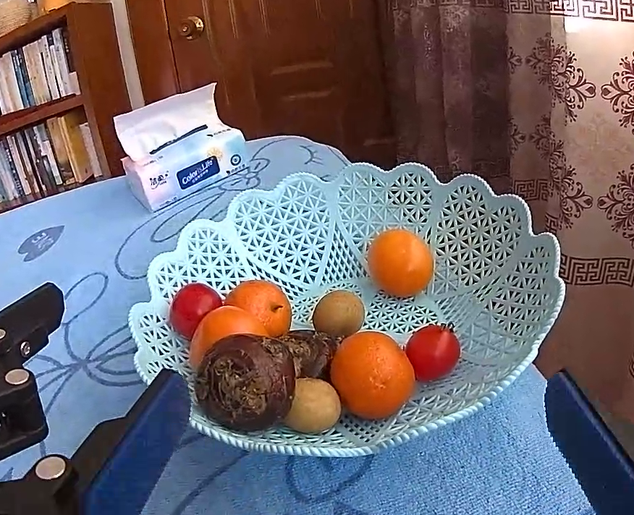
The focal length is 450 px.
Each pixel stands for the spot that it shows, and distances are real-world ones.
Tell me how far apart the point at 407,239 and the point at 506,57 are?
0.760m

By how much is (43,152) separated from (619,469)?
152.0 cm

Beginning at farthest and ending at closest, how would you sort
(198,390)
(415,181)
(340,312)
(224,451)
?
1. (415,181)
2. (340,312)
3. (224,451)
4. (198,390)

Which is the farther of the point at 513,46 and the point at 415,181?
the point at 513,46

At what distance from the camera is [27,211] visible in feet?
1.743

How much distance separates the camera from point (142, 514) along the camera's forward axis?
0.550ft

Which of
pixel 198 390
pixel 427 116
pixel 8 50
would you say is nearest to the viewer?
pixel 198 390

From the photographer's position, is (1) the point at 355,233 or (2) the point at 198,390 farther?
(1) the point at 355,233

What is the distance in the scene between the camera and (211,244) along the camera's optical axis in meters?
0.282

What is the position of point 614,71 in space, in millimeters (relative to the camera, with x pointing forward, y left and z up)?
(441, -376, 240)

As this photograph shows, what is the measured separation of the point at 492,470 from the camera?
161 millimetres

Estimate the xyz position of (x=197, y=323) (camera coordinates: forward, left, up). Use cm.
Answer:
(22.1, 6.2, -3.4)

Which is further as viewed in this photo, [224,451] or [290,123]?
[290,123]

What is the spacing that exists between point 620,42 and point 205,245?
1.777 ft

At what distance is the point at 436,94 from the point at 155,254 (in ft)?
2.410

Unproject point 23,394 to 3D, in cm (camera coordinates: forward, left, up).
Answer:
(9.5, 7.8, -3.6)

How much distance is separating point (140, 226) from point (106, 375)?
204 mm

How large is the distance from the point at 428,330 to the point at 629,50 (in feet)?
1.639

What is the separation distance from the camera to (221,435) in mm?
145

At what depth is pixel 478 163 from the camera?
933 mm

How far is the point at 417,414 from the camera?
187 mm

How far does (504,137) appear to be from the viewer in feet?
2.958

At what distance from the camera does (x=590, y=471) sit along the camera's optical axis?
0.074 m
